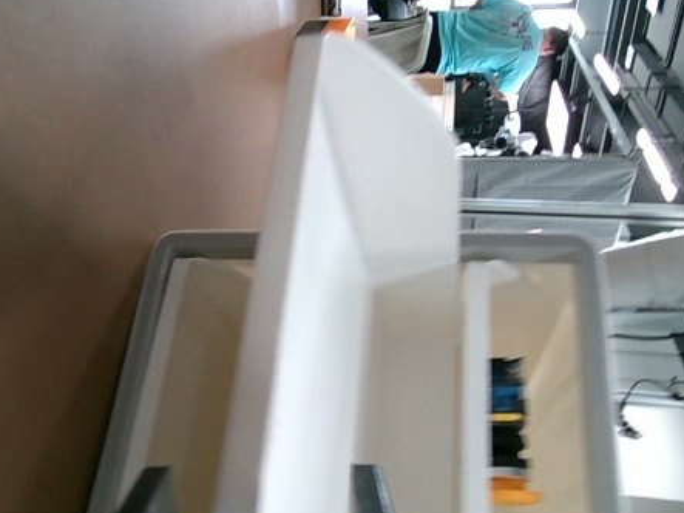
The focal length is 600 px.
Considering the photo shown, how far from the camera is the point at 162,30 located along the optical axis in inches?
16.20

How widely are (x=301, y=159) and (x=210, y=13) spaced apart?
0.348 m

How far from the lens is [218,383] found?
15.36 inches

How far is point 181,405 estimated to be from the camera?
38.0cm

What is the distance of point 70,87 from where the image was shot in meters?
0.309

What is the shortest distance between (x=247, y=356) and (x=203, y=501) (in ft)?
0.715

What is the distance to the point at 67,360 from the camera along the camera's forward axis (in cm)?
31.5

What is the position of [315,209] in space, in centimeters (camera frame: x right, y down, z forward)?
(-1.0, -1.8, 23.2)

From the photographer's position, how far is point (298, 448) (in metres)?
0.214

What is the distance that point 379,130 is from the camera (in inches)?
10.36

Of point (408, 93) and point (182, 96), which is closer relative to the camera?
point (408, 93)

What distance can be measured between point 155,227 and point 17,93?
15.4 centimetres

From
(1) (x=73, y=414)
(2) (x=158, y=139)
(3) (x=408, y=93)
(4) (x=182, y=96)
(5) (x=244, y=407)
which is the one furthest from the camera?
(4) (x=182, y=96)

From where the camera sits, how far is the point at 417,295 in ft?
1.260

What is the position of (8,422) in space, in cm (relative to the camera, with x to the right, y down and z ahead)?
(-15.8, 7.8, 26.9)

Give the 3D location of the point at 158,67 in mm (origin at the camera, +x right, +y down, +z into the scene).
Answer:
(-127, -131, 408)

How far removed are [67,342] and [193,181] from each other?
195mm

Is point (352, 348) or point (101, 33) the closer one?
point (352, 348)

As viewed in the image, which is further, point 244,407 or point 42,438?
point 42,438

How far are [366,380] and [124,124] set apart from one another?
0.216 metres

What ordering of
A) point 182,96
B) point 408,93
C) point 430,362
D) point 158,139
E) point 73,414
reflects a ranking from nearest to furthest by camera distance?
point 408,93, point 73,414, point 430,362, point 158,139, point 182,96

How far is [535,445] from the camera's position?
35.2 centimetres

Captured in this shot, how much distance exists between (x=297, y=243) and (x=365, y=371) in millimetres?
177
